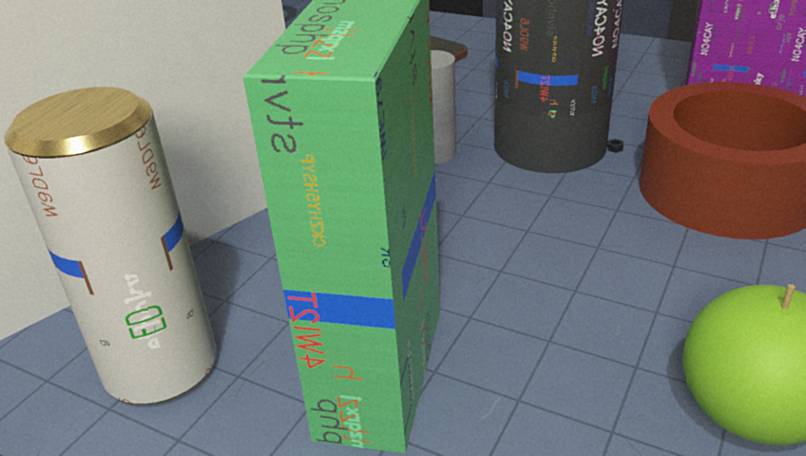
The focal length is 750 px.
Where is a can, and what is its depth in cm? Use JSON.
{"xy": [116, 238], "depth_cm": 28.3}
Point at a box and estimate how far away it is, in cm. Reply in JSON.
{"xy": [354, 209], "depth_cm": 24.0}
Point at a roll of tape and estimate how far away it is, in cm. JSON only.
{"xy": [724, 175], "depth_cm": 39.5}
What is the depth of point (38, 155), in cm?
26.0
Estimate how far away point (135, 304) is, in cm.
30.0
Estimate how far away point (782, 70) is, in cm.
46.9
